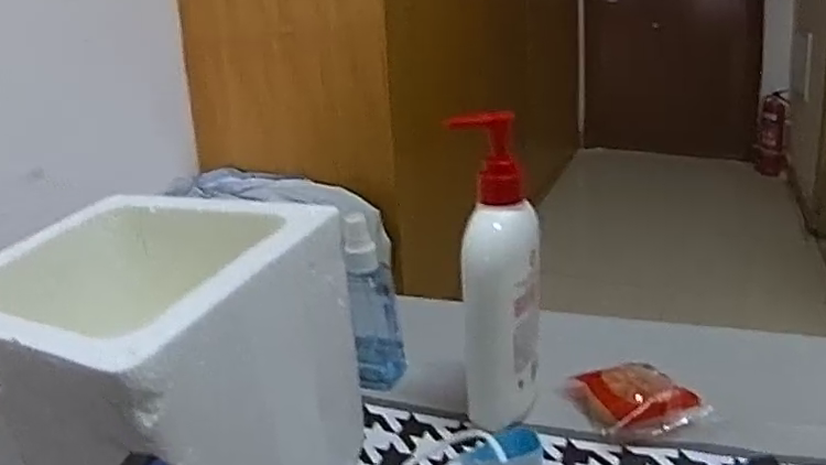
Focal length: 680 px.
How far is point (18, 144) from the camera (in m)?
1.163
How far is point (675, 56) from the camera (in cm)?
349.6
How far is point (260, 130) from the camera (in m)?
1.620
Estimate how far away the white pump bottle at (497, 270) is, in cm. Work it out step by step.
True size ≈ 4.9 cm
Edge pixels: (459, 273), (539, 268)
Size in the image = √((539 − 459)² + (273 − 268)²) = 80 px
Distance from the camera = focal length × true size / size in the image = 680 × 4.9 / 80 = 41.7 cm
